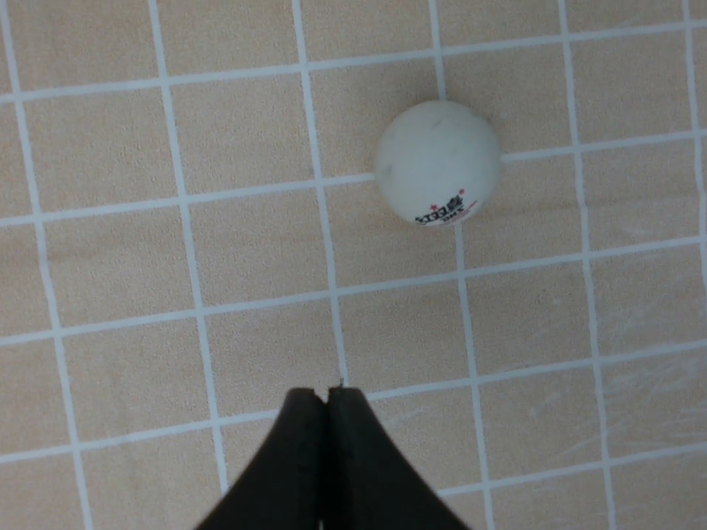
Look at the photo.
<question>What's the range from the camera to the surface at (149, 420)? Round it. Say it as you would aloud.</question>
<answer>Twenty-three centimetres</answer>
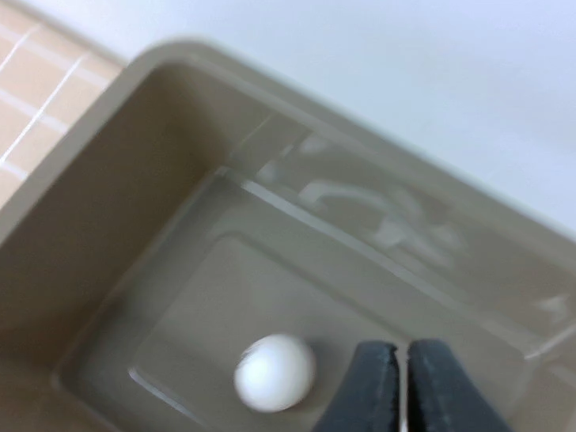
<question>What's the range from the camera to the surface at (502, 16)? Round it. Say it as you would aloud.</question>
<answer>Twenty-three centimetres</answer>
